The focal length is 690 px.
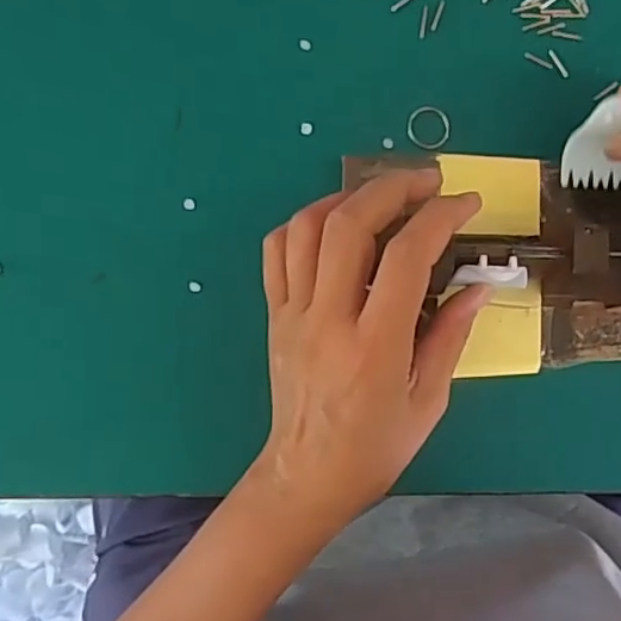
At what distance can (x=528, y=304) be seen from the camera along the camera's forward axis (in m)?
0.329

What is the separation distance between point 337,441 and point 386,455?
22 millimetres

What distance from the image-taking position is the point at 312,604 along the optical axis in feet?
1.163

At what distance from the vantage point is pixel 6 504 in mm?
904

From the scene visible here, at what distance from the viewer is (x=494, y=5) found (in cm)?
34.5

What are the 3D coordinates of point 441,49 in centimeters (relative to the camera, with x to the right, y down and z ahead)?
(6.9, -13.1, 34.6)

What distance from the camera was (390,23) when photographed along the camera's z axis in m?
0.347

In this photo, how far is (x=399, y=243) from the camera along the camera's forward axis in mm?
263

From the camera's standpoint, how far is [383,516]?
40.7 centimetres

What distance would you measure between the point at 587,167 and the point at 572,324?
78 millimetres

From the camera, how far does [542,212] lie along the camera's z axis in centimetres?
33.1

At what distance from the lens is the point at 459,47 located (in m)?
0.345

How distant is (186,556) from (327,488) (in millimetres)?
75

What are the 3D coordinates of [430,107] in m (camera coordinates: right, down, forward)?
(0.063, -0.101, 0.343)

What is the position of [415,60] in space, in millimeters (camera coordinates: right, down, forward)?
(55, -124, 346)
